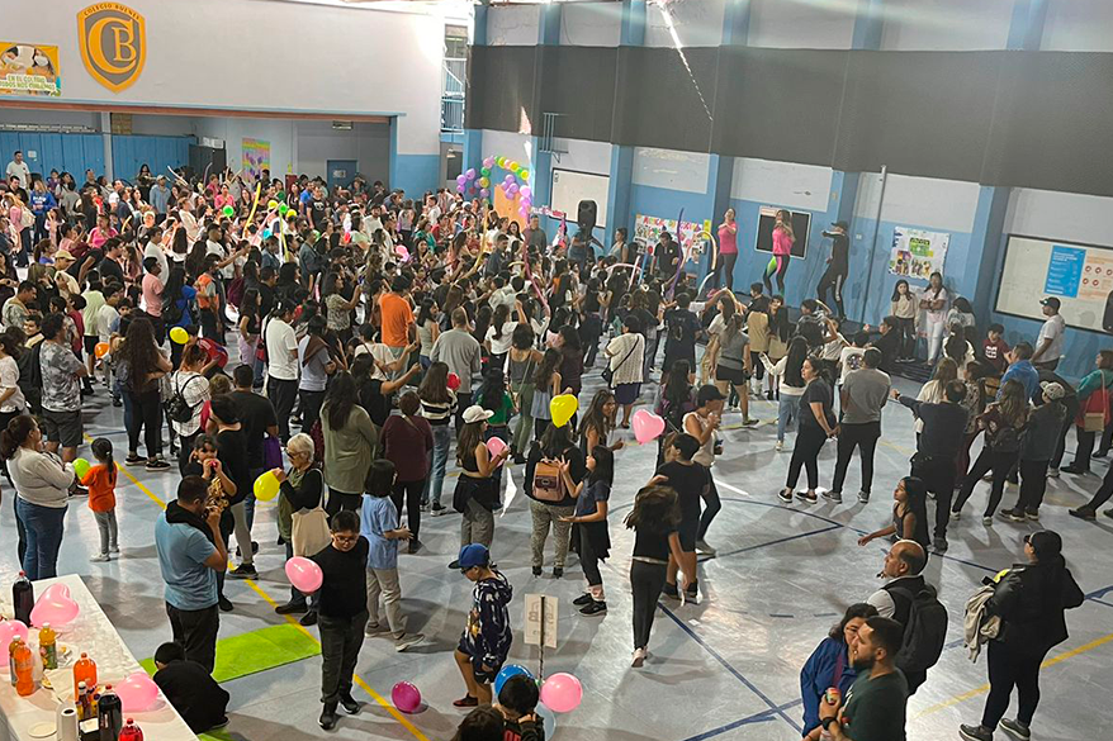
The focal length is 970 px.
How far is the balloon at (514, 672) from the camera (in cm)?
451.2
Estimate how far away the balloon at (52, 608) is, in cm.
533.6
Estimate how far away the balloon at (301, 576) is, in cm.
557.4
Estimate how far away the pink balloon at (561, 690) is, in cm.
504.3
